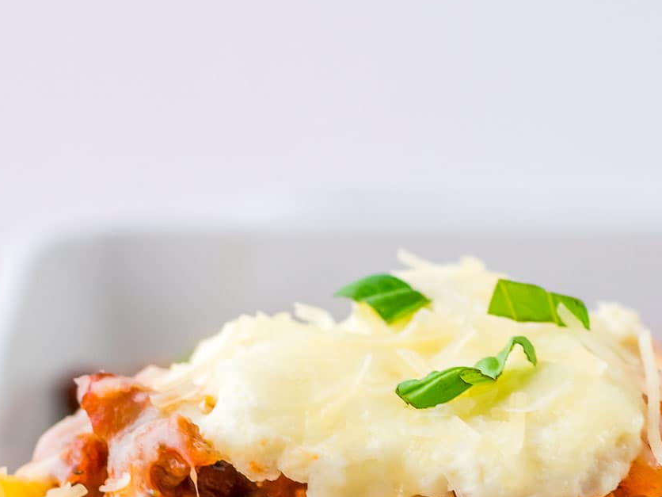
measured depth of the spot at pixel (396, 387) (millimetres)	300
distance camera to the chopped basil garnish at (460, 376) (millimetres)	297
camera-to-melted cheese at (403, 447) distance (millimetres)	292
distance from the chopped basil garnish at (460, 376) to the melted cheese at (403, 447) (millimetres)	12
range the spot at pixel (396, 387) to the spot at pixel (493, 457) (millimetres)	17
distance from camera to the spot at pixel (507, 453) (millimetres)	290
